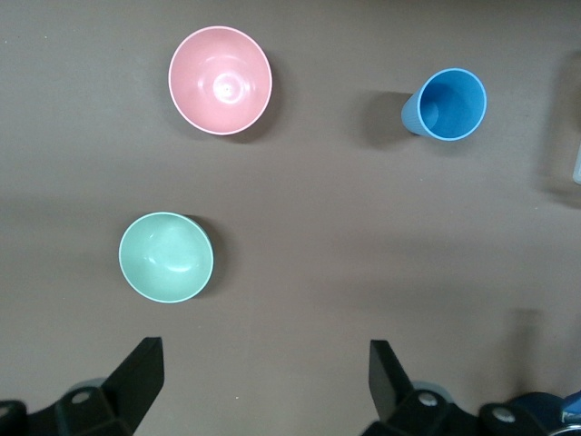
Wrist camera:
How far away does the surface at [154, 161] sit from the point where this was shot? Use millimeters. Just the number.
530
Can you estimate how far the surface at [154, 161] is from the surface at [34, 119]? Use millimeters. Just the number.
187
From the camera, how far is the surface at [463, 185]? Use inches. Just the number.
21.1
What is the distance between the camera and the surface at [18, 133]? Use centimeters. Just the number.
52.1
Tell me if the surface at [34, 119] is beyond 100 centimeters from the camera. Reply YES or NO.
NO
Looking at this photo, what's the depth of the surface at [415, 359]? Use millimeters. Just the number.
587
